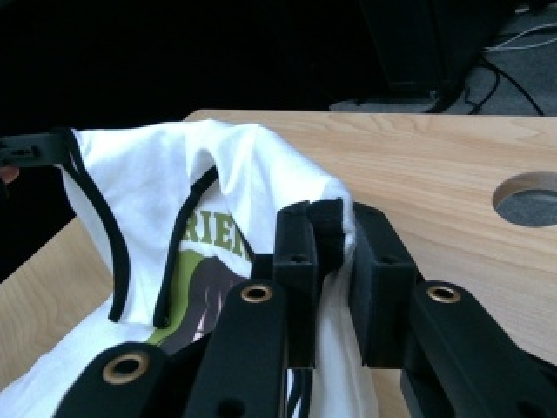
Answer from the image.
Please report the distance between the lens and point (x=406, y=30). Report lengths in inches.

53.0 in, roughly.

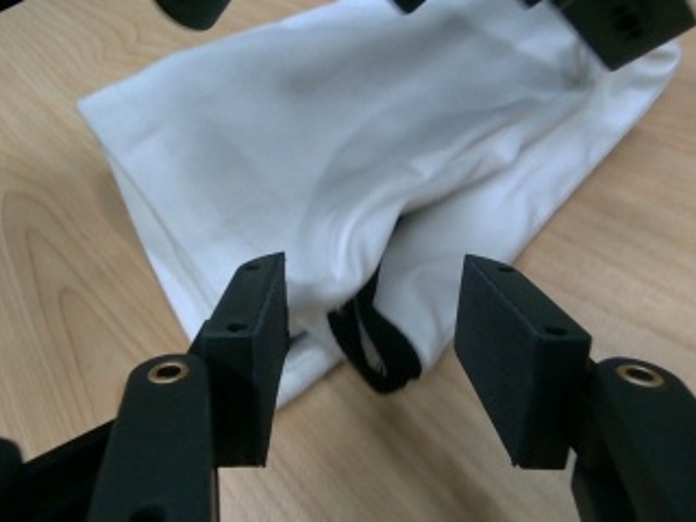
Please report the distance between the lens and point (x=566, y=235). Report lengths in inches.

6.2 in, roughly.

